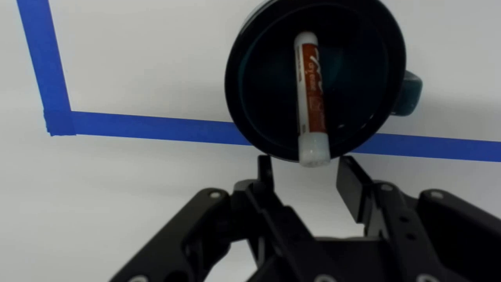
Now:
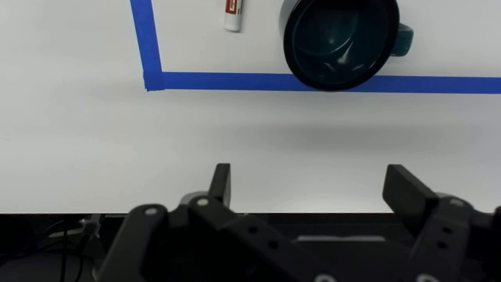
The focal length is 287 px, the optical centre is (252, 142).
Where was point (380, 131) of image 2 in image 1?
hidden
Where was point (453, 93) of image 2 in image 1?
[462, 160]
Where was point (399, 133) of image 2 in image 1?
hidden
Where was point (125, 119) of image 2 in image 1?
[20, 172]
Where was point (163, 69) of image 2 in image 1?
[73, 108]
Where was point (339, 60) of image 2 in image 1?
hidden
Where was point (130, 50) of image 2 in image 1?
[23, 80]
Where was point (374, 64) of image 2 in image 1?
[366, 125]
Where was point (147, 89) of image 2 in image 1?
[50, 133]
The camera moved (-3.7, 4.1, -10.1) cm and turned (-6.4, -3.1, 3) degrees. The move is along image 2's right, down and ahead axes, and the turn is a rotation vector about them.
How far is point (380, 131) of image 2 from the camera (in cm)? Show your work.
Match in image 1: hidden, so can't triangulate
Depth: about 42.2 cm
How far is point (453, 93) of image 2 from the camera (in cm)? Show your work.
Match in image 1: (462, 160)
Lens distortion: small
With the camera's turn undone = (462, 160) rotated by (6.4, 3.1, -3) degrees = (487, 116)
Parallax in x = 487 - 453 = 34 px
Pixels from centre = 487 - 252 = 235 px
Depth = (focal length * move right - pixels from centre * move ahead) / parallax = (287 * (-3.7) - 235 * (-10.1)) / 34 = (-1061.9 - (-2373.5)) / 34 = 1311.6 / 34 = 38.6 cm
